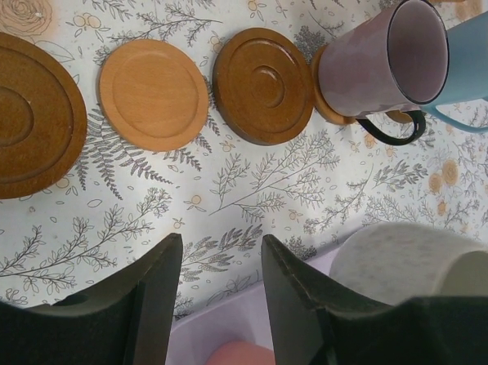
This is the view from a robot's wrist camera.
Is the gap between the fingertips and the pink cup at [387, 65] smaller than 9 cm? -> no
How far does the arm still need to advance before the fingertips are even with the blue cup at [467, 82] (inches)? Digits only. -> 8.3
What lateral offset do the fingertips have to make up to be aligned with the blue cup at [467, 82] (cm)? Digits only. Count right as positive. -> 24.4
